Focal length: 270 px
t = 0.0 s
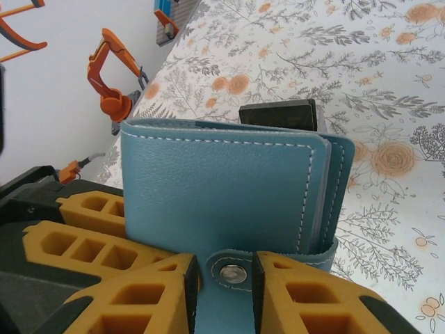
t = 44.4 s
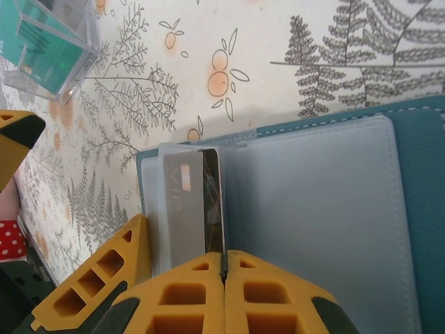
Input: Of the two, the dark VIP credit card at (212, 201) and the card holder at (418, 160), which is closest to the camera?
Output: the card holder
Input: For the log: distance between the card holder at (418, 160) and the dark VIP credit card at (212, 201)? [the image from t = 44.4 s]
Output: 6.7 centimetres
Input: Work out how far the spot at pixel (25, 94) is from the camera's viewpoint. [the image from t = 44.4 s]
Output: 38.1 centimetres
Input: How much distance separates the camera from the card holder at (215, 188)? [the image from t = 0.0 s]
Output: 9.0 centimetres
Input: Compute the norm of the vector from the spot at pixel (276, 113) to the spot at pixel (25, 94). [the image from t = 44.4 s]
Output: 41.5 centimetres
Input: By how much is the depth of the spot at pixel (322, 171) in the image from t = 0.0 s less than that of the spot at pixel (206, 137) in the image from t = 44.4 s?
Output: 4.9 centimetres
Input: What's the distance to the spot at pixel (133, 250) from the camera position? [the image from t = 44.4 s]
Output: 13.8 centimetres
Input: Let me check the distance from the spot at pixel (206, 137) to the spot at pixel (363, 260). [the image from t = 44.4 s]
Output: 8.2 centimetres
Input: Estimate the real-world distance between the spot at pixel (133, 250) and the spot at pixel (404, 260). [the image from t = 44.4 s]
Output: 11.5 centimetres
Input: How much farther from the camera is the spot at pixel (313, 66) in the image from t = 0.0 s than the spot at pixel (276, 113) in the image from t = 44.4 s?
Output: 29.2 centimetres
